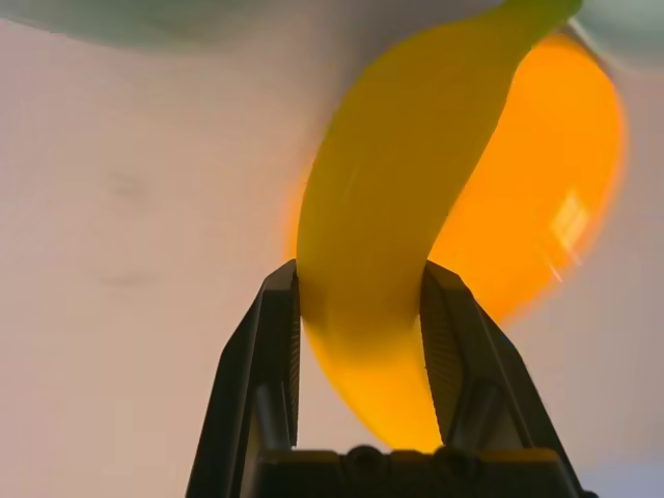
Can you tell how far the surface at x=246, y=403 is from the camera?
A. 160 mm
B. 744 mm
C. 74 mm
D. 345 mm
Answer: C. 74 mm
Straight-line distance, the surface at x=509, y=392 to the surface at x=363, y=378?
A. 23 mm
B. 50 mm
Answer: B. 50 mm
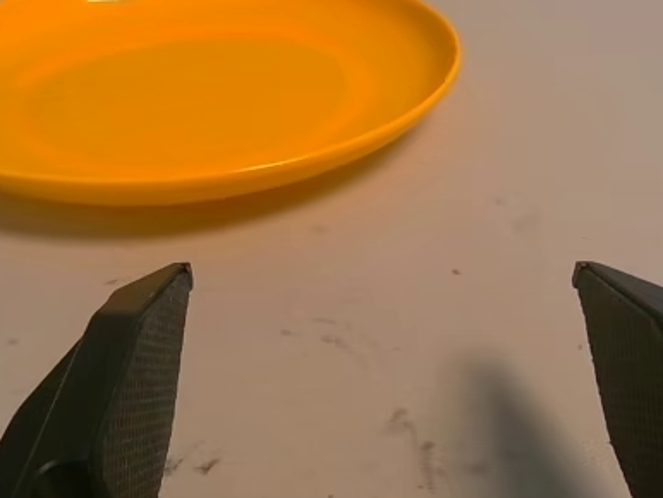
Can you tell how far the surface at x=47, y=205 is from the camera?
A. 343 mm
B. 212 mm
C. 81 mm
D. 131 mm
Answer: B. 212 mm
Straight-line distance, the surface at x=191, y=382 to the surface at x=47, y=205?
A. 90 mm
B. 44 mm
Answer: A. 90 mm
